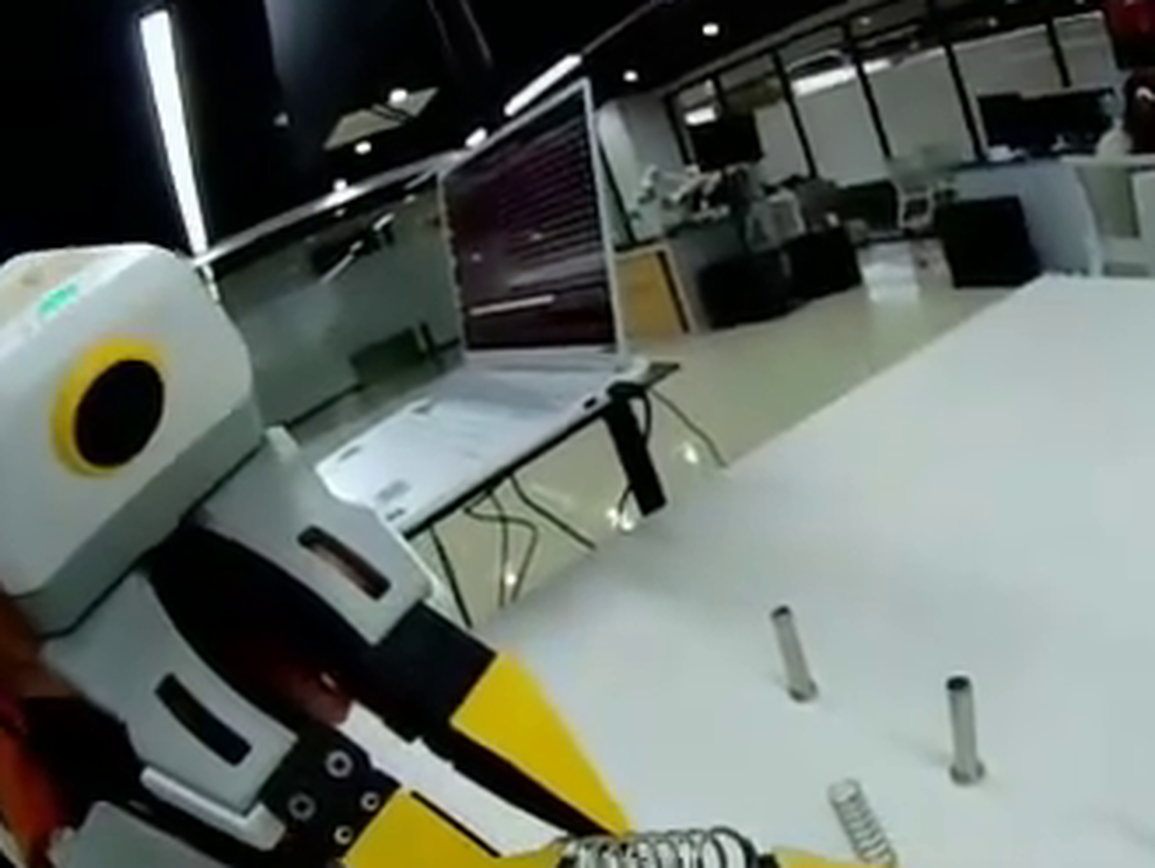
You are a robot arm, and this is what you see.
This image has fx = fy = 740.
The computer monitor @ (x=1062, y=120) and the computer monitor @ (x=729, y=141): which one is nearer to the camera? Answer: computer monitor @ (x=1062, y=120)
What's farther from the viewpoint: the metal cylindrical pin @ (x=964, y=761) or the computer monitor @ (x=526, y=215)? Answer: computer monitor
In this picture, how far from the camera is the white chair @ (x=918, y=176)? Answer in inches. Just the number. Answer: 186
